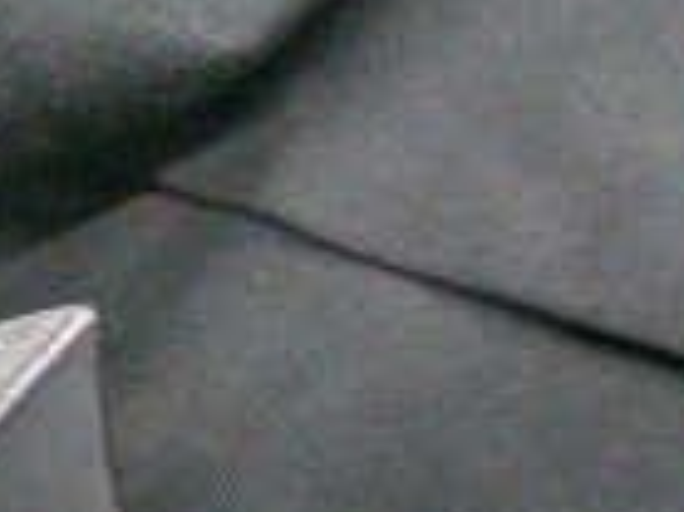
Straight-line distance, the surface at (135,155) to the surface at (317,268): 0.03 m.
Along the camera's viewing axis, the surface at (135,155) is 0.14 m out.
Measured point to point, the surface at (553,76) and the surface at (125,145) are 0.06 m apart.
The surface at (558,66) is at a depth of 0.15 m.
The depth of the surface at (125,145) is 0.14 m.
